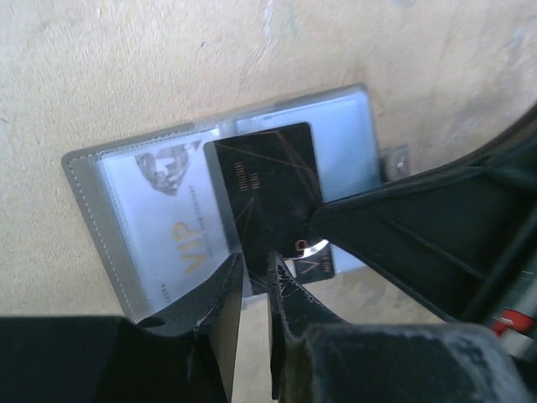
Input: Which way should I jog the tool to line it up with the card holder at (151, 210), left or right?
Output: left
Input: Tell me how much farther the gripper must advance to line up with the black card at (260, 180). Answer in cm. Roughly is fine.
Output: 4 cm
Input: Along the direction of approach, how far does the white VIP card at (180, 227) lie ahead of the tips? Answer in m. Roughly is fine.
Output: 0.02 m
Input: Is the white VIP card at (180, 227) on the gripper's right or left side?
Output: left
